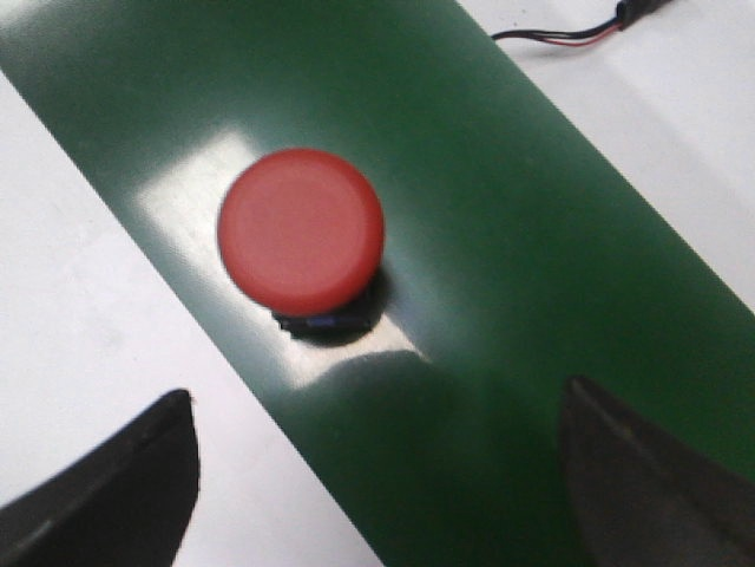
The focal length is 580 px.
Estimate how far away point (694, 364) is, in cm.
19.5
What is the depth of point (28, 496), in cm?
7.9
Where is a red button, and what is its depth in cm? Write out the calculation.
Location: (300, 225)
Edges: (301, 149), (301, 315)
Size in the image = 315 − 149 = 166 px
Physical size ≈ 3.7 cm
Distance = focal length × physical size ÷ size in the image = 580 × 3.7 ÷ 166 = 12.9 cm
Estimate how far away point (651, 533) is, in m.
0.084
